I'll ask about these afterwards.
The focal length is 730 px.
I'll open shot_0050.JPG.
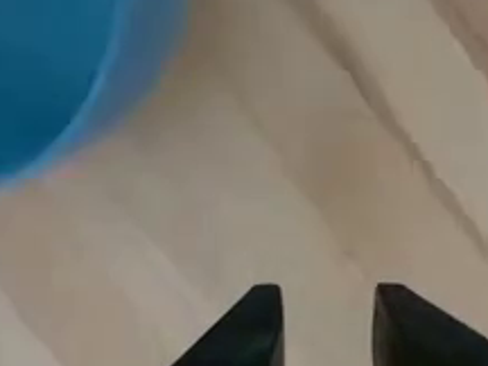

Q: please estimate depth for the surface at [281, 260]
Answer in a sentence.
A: It's roughly 33.3 centimeters from the lens.
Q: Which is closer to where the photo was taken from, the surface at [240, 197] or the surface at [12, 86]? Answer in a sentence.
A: I'd say the surface at [12, 86].
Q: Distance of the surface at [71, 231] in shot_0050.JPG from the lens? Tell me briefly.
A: 34.1 centimeters, roughly.
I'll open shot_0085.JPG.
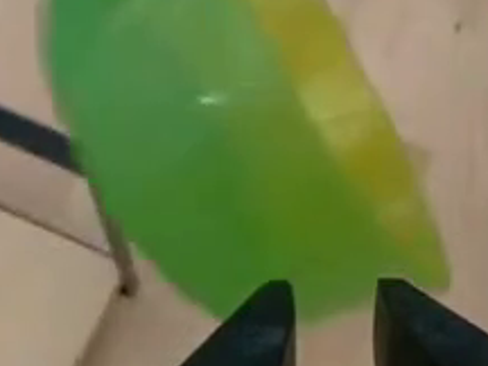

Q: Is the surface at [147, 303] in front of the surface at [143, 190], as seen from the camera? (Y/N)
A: N
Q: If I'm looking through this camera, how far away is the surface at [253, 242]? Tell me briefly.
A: About 12.5 centimeters.
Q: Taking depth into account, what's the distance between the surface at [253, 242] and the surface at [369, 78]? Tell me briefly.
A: Approximately 36.7 centimeters.
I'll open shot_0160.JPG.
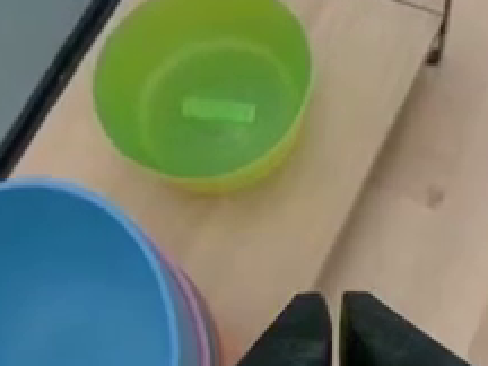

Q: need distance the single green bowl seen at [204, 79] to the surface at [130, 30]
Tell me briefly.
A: Approximately 5.5 centimeters.
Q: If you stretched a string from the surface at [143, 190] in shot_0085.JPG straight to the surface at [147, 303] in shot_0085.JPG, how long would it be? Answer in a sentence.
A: I get 28.9 centimeters.
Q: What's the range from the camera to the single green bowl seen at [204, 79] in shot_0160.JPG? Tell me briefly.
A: 44.4 centimeters, roughly.
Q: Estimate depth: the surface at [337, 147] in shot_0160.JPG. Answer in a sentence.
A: Its depth is about 41.9 centimeters.
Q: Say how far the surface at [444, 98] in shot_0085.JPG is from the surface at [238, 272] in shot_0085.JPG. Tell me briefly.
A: 37.4 centimeters
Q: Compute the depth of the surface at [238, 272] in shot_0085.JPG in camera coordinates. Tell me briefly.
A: 12.8 centimeters, roughly.
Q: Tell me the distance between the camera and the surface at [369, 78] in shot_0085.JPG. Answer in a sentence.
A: I'd estimate 47.4 centimeters.
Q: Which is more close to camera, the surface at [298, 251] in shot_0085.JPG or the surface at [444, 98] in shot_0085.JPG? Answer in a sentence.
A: I'd say the surface at [298, 251] in shot_0085.JPG.
